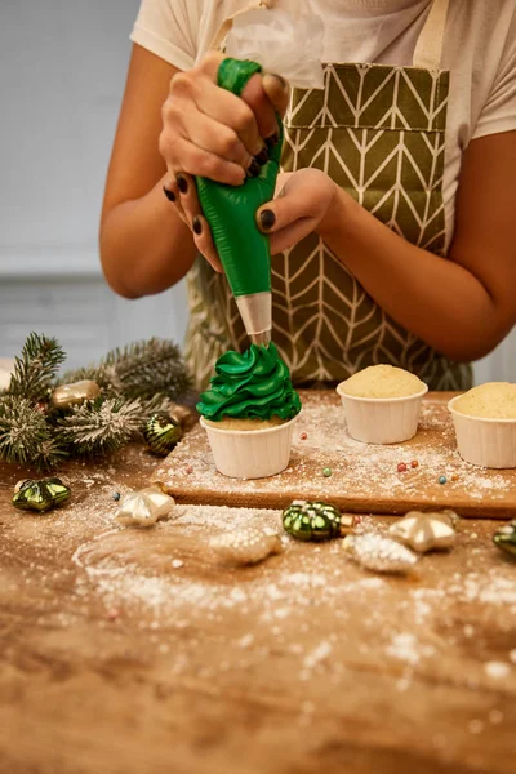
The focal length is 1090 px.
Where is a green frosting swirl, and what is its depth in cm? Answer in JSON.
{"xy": [250, 387], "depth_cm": 79.4}
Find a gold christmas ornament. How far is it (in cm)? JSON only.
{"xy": [379, 554], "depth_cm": 66.8}
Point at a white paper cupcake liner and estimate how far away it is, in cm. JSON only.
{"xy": [250, 449], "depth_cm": 78.8}
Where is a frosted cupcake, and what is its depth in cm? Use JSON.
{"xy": [250, 413], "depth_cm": 79.5}
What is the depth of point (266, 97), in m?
0.684
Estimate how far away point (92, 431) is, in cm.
83.0
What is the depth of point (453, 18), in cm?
91.5
